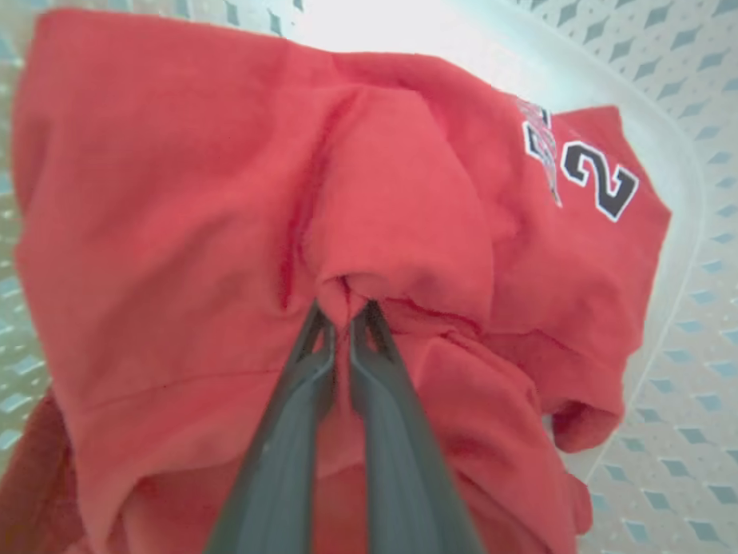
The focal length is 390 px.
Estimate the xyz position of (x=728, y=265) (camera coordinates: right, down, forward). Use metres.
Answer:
(0.181, -0.006, 0.204)

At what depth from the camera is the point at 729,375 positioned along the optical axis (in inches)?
7.60

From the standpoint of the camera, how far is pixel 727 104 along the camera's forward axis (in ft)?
0.666

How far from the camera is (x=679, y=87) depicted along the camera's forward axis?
202mm

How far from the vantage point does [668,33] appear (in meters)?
0.199

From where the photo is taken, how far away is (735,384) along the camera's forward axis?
191 mm

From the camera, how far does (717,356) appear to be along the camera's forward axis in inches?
7.76

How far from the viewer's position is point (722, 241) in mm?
206

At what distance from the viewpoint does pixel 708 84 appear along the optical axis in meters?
0.202

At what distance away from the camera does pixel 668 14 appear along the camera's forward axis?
19.7 cm
